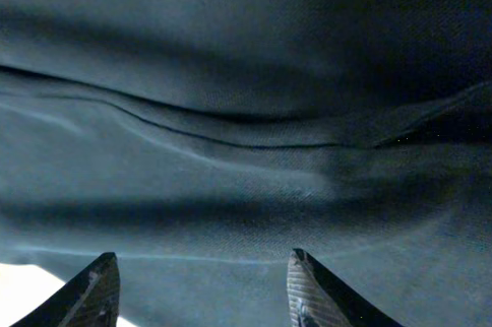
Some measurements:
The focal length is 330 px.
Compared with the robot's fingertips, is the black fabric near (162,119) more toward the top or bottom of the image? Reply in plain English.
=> The black fabric near (162,119) is nearer the top of the image than the robot's fingertips.
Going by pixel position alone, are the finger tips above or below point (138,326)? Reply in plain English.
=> The finger tips appear above point (138,326) in the photo.
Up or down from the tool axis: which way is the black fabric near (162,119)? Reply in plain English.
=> In the end effector's frame, pointing straight at the black fabric near (162,119) requires the gripper to move up.
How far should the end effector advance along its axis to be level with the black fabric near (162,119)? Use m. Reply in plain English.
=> Along where the gripper points, the separation between its tips and the black fabric near (162,119) is 0.061 m.
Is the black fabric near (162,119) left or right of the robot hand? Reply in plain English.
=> With respect to the fingers, the black fabric near (162,119) is located on the left.
